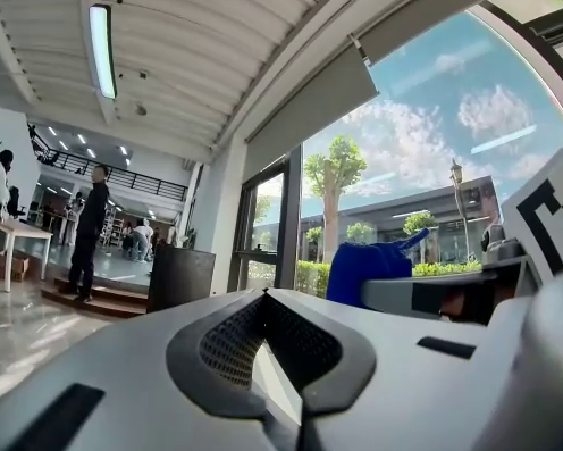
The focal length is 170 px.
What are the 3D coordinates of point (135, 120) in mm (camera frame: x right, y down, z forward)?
(-2524, -1779, 2031)

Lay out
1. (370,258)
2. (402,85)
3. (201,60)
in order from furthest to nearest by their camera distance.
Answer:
(201,60)
(402,85)
(370,258)

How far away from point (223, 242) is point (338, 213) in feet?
4.47

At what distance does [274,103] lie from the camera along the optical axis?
1611 millimetres

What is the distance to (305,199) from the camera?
137.6 centimetres

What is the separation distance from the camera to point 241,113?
187.2 centimetres

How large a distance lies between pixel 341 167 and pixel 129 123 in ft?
11.60

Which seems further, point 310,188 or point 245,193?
point 245,193

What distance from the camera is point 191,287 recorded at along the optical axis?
1.07 meters

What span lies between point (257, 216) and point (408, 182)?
1.49 m

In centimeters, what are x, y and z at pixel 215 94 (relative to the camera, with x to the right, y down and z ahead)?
(-84.4, -169.8, 175.4)

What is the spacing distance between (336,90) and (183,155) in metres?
2.92

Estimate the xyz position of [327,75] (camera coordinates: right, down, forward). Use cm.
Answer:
(40.1, -118.7, 106.7)

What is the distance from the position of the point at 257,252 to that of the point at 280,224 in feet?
1.48

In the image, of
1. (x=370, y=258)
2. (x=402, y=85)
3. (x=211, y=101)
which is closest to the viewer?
(x=370, y=258)

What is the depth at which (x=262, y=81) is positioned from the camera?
141.2 centimetres

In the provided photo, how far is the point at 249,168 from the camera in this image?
2011 millimetres

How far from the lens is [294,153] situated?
4.635 ft

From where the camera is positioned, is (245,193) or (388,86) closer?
(388,86)

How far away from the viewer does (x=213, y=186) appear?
2.37 metres

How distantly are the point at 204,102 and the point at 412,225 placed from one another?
2.66 meters

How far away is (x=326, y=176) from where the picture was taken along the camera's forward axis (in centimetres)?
127.7

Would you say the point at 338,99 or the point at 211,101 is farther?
the point at 211,101
